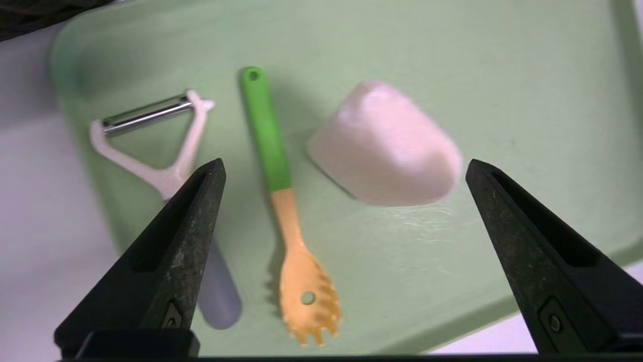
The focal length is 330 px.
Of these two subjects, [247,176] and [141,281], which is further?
[247,176]

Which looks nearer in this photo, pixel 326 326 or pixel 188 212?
pixel 188 212

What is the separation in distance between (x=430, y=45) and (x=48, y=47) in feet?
0.789

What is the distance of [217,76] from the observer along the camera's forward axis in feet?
0.671

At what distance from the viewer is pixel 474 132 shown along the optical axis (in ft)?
0.752

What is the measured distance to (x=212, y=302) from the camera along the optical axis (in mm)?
190

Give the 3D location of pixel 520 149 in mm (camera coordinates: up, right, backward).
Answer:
(22, 147, -235)

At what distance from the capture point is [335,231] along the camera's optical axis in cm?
21.9

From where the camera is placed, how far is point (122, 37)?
19.4 cm

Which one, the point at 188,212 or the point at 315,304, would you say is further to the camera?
the point at 315,304

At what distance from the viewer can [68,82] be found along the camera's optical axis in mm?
186

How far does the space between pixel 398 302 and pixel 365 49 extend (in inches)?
6.93

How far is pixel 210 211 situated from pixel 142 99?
0.434 feet

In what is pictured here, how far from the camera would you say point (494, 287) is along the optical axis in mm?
237

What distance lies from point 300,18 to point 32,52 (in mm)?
161

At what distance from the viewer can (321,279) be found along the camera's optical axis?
211mm

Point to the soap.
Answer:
(386,146)

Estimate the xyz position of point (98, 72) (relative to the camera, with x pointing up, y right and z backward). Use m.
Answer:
(0.064, -0.133, -0.194)
